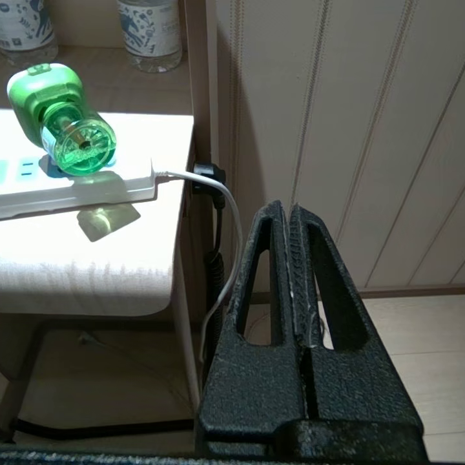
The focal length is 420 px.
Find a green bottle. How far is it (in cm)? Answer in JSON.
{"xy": [64, 128], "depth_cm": 28.9}
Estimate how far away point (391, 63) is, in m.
0.61
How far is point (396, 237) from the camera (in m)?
0.92
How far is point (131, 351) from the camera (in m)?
1.09
